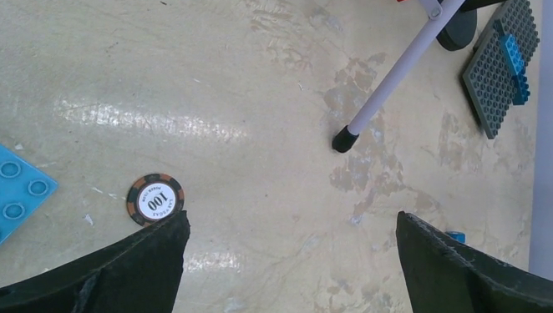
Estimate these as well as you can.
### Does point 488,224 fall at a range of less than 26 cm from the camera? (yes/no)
No.

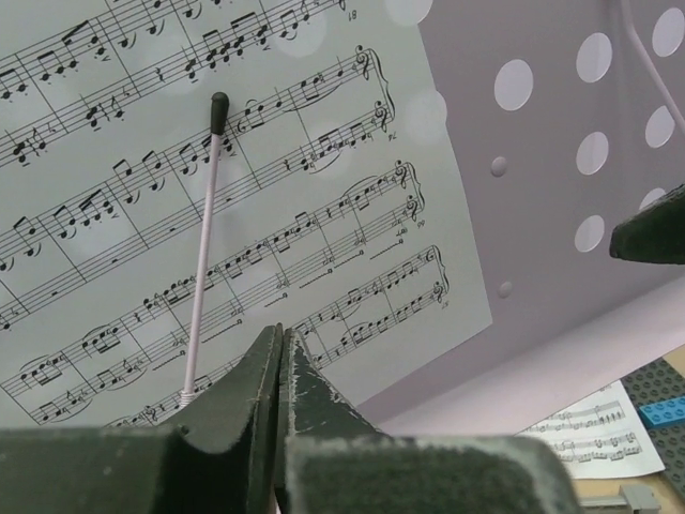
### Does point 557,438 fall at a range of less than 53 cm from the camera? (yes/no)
No.

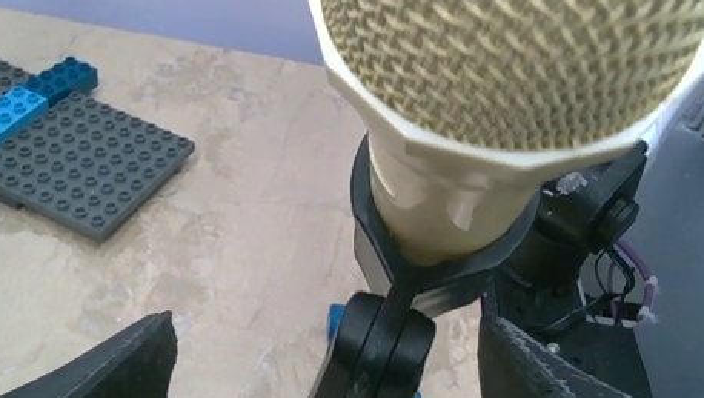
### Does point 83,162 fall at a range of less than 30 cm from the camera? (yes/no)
No.

